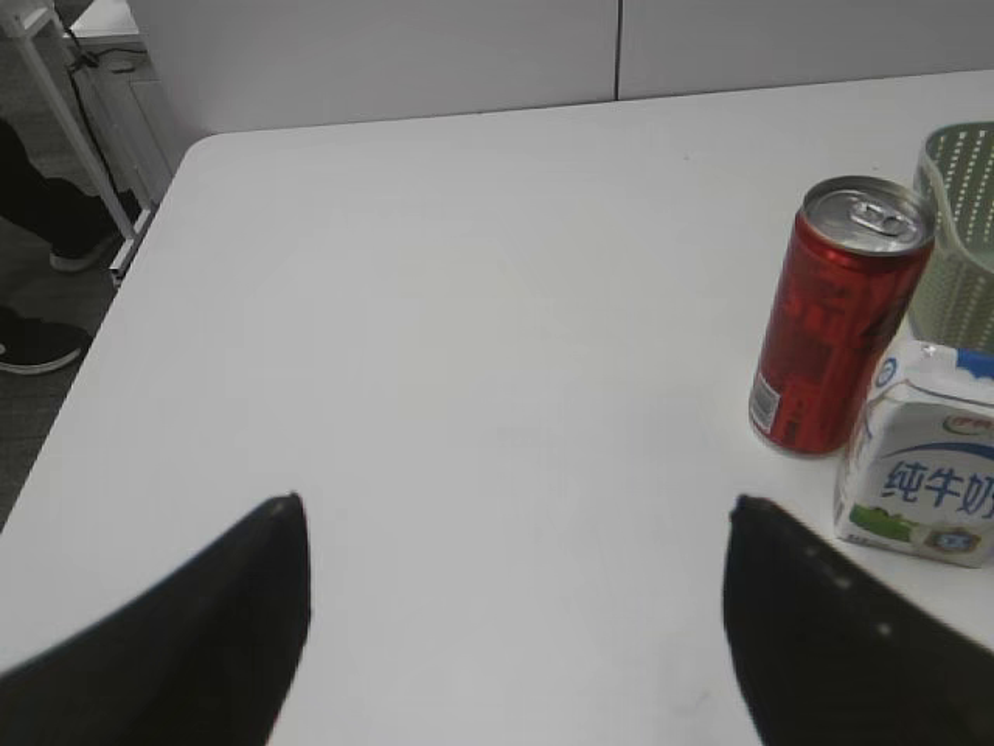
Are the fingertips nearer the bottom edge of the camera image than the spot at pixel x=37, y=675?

no

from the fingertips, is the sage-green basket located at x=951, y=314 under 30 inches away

yes

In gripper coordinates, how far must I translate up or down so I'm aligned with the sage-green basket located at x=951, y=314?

down 2.1 inches

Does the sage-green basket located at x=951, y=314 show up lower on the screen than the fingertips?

no

